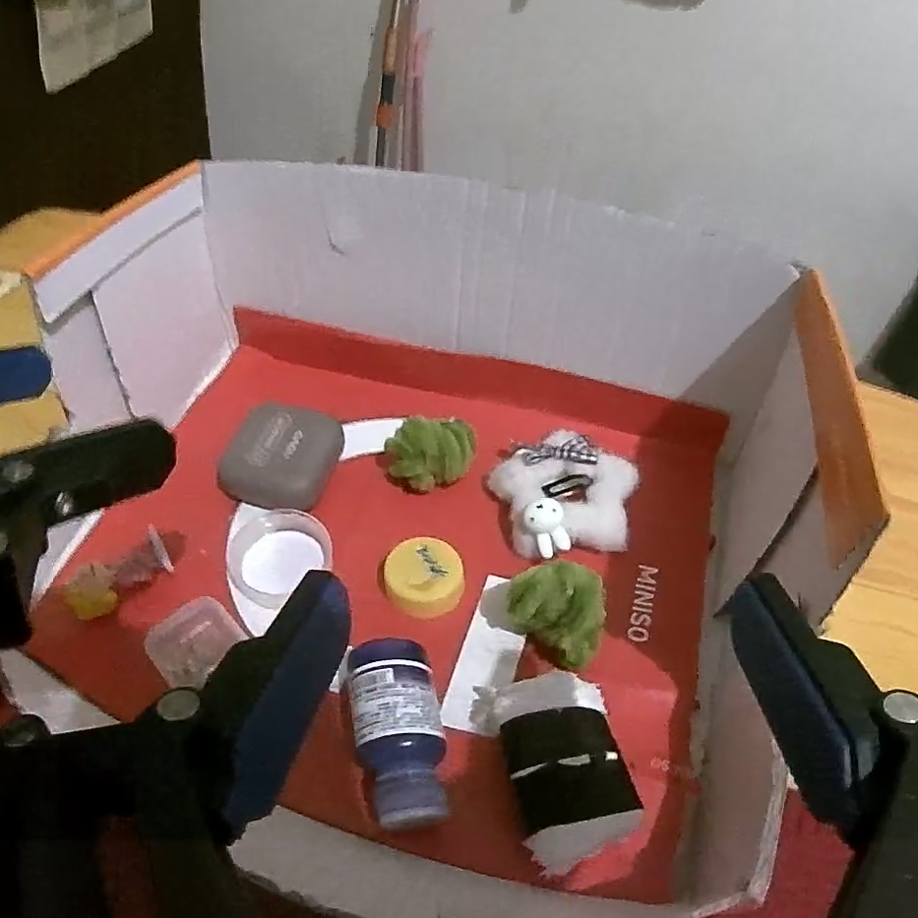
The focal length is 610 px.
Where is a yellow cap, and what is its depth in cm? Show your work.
Location: (424, 574)
Edges: (384, 591), (463, 564)
Size in the image = √((463 − 384)² + (591 − 564)²) = 83 px
Real size ≈ 3.1 cm
Depth = focal length × real size ÷ size in the image = 610 × 3.1 ÷ 83 = 22.8 cm
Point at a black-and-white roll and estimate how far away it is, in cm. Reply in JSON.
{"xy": [572, 768], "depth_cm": 15.1}
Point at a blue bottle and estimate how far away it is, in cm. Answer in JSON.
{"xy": [397, 734], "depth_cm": 15.3}
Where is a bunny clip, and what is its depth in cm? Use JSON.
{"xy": [562, 500], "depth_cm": 25.0}
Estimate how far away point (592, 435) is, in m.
0.283
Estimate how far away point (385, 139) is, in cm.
114.0
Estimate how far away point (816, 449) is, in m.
0.167
